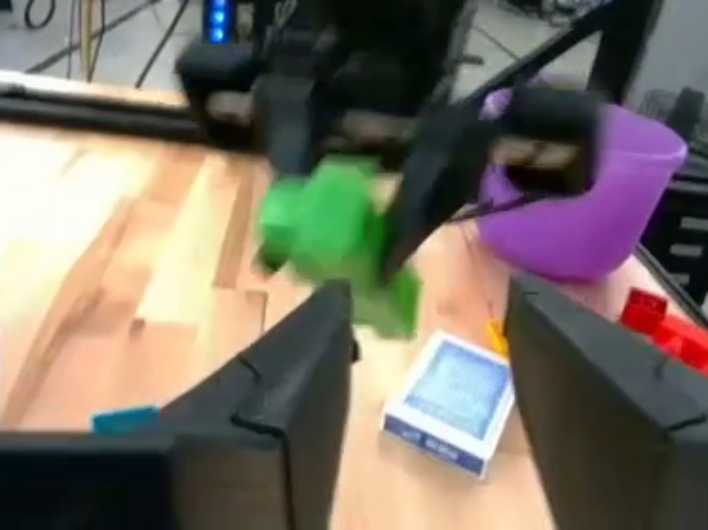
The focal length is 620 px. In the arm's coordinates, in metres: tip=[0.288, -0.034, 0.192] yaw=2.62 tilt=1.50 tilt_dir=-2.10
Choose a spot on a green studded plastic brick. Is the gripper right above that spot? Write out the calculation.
Green studded plastic brick: pixel (319, 217)
Spot straight below the gripper: below the picture
Offset right in the picture ≈ -0.025 m
Offset up in the picture ≈ 0.090 m
Picture right, in the arm's axes = (cos(yaw), sin(yaw)) = (cos(2.62), sin(2.62)) = (-0.867, 0.498)
Picture up, in the arm's axes = (-sin(yaw), cos(yaw)) = (-0.498, -0.867)
Move = offset right × picture right + offset up × picture up = -0.025 × (-0.867, 0.498) + 0.090 × (-0.498, -0.867) = (-0.023, -0.090) m
Goal = tip + move = (0.288, -0.034) + (-0.023, -0.090) = (0.265, -0.124) m
Length of the move = √((-0.023)² + (-0.090)²) = 0.093 m
Lined up (within 0.02 m)? 0.093 ≥ 0.02, so no
